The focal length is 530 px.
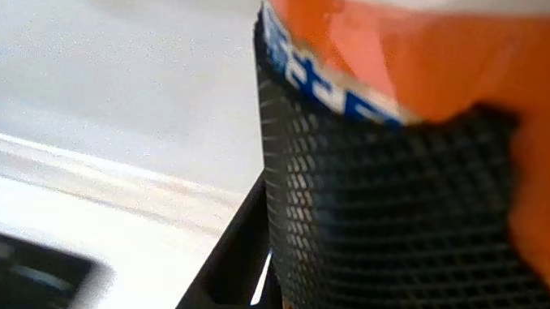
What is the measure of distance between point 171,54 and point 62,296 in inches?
8.76

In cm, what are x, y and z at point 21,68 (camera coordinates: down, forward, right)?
(-6.2, 42.2, -18.0)

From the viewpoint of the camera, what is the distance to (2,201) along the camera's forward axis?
0.511m

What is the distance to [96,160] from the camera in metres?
0.488

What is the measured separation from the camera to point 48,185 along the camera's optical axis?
511 millimetres

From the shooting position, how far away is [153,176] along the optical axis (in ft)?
1.593

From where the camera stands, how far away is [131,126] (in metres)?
0.439

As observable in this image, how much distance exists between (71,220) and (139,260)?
76mm

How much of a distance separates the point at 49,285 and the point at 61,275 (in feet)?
0.038

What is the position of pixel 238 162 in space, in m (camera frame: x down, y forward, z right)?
(0.007, 0.433, -0.027)

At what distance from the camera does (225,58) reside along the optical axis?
0.349m

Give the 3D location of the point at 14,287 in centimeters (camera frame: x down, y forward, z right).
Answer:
(10.6, 45.6, -20.3)

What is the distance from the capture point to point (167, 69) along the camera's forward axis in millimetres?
375

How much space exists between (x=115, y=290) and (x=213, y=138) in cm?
15.1

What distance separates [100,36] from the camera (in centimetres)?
37.0

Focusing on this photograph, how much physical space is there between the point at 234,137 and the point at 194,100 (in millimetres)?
42

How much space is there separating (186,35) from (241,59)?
0.035m

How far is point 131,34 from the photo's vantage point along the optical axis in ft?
1.179
